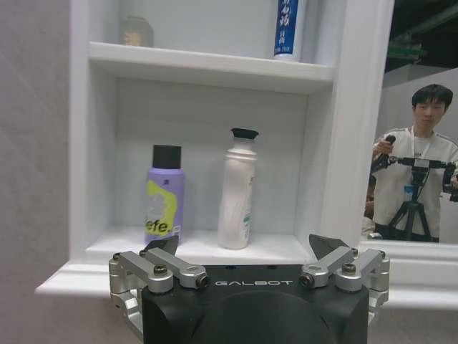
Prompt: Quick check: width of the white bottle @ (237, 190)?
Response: approximately 1.5 in

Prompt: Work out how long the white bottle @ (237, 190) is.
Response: approximately 5.8 in

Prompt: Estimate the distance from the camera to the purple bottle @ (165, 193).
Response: approximately 12.9 in

